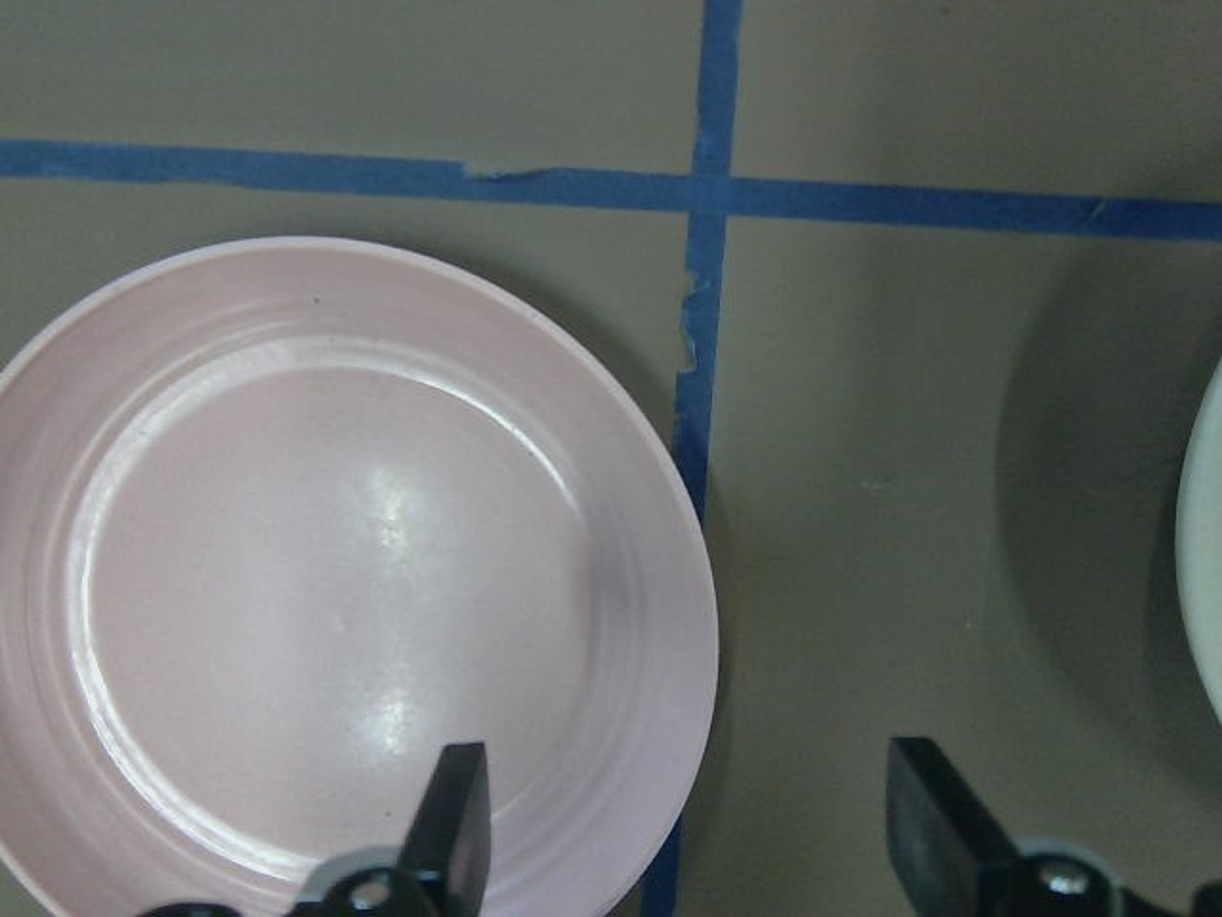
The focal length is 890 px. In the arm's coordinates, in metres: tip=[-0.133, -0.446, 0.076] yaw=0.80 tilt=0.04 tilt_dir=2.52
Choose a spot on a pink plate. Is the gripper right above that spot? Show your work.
Pink plate: pixel (337, 520)
Where the gripper would land: (667, 657)
Offset right in the picture ≈ -0.090 m
Offset up in the picture ≈ 0.037 m
Picture right, in the arm's axes = (cos(yaw), sin(yaw)) = (cos(0.80), sin(0.80)) = (0.697, 0.717)
Picture up, in the arm's axes = (-sin(yaw), cos(yaw)) = (-0.717, 0.697)
Move = offset right × picture right + offset up × picture up = -0.090 × (0.697, 0.717) + 0.037 × (-0.717, 0.697) = (-0.089, -0.039) m
Target = tip + move = (-0.133, -0.446) + (-0.089, -0.039) = (-0.222, -0.485) m
Length of the move = √((-0.089)² + (-0.039)²) = 0.097 m
Lined up (within 0.02 m)? 0.097 ≥ 0.02, so no
